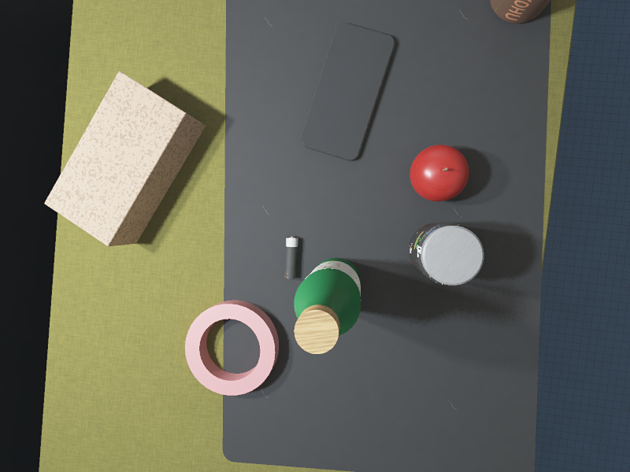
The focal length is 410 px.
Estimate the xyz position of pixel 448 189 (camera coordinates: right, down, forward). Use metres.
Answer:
(0.142, -0.049, 0.438)

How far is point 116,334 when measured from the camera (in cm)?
54.0

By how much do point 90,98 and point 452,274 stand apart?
0.492 m

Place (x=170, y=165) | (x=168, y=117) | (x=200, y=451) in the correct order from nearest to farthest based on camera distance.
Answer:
(x=168, y=117) → (x=170, y=165) → (x=200, y=451)

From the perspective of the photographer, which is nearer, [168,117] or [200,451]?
[168,117]

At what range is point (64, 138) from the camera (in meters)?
0.539

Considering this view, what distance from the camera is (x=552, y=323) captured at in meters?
1.239

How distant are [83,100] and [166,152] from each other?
167 mm

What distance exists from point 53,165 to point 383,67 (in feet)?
1.709

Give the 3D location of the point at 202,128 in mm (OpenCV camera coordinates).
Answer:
(-140, -134, 514)

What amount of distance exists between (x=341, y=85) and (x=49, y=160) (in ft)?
1.529

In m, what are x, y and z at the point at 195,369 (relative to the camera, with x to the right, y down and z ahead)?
(-0.146, 0.163, 0.504)

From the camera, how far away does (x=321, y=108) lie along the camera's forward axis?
493 millimetres

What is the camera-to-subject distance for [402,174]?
0.493 meters

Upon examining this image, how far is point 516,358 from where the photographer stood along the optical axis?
19.14 inches

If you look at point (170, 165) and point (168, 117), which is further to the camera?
point (170, 165)

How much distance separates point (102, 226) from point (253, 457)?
1.117 feet

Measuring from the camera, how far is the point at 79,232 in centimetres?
54.1

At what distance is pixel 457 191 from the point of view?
0.445m

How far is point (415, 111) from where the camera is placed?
489mm

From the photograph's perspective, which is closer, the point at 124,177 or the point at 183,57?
the point at 124,177

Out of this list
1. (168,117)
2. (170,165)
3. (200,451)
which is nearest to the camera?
(168,117)

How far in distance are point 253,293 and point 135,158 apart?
0.687 feet
